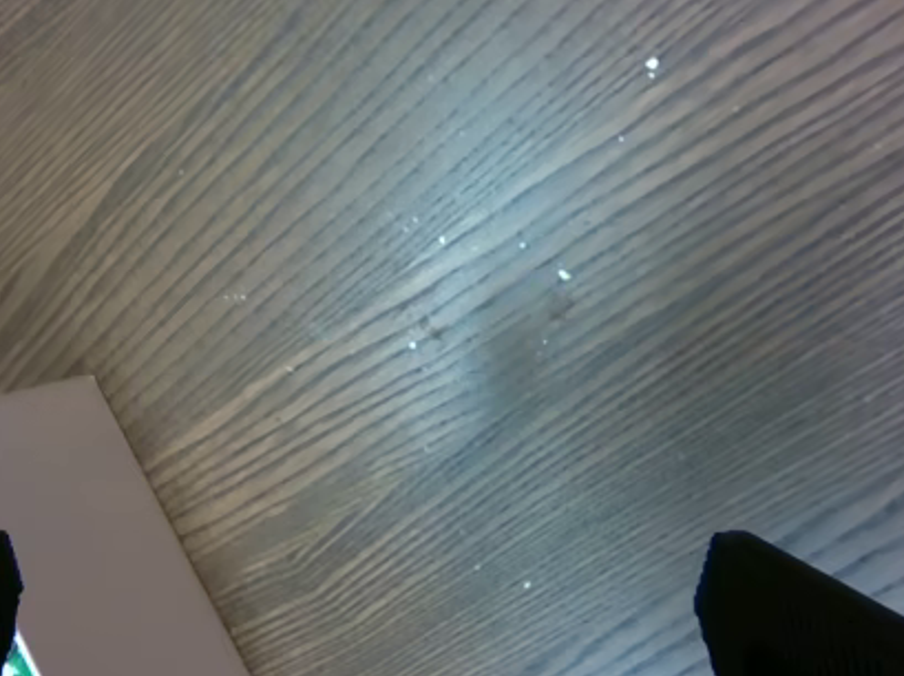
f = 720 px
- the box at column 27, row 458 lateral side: left
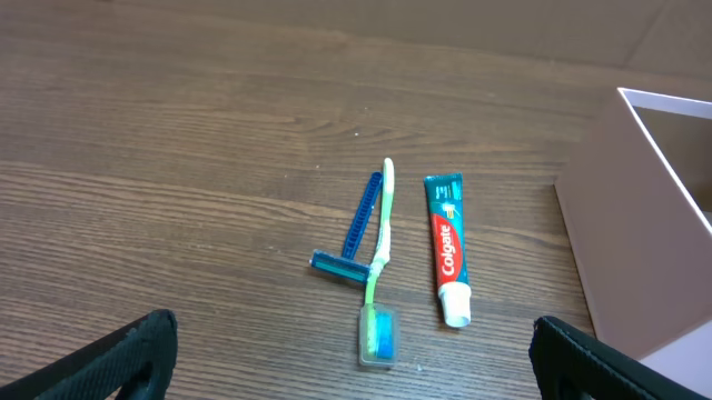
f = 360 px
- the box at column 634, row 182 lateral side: right
